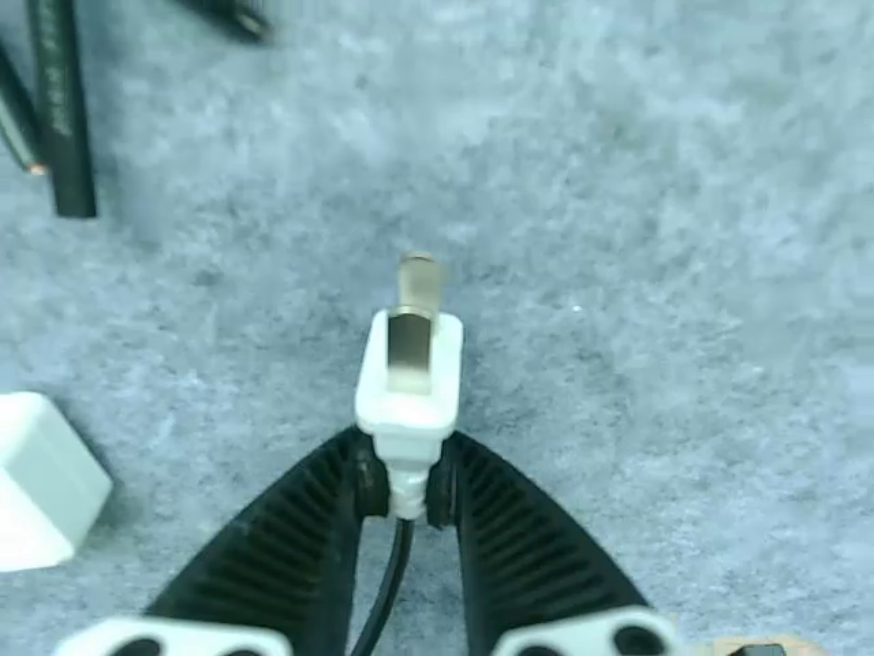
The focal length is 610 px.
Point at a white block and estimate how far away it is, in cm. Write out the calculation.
Position in the image: (41, 479)
Edge pixels: (56, 406), (56, 565)
Size in the image = 565 - 406 = 159 px
Physical size ≈ 2.9 cm
Depth = focal length · physical size / size in the image = 610 · 2.9 / 159 = 11.1 cm
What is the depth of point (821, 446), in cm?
13.9
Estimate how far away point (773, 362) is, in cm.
12.3
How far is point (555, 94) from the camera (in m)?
0.089
